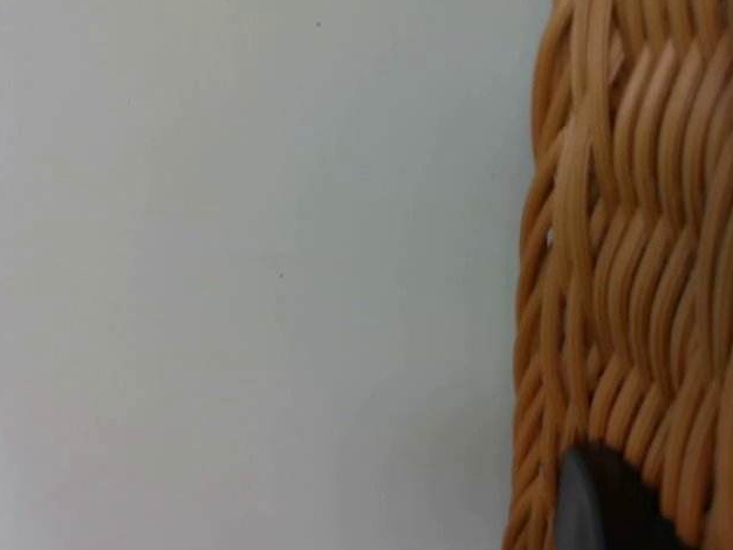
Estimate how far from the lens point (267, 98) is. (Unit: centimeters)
20.7 cm
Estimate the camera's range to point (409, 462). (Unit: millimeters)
258 mm
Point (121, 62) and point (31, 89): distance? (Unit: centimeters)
2.3 cm
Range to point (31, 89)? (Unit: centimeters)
17.9 cm
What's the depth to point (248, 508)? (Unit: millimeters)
232 mm
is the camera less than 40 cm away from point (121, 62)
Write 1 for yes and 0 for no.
1
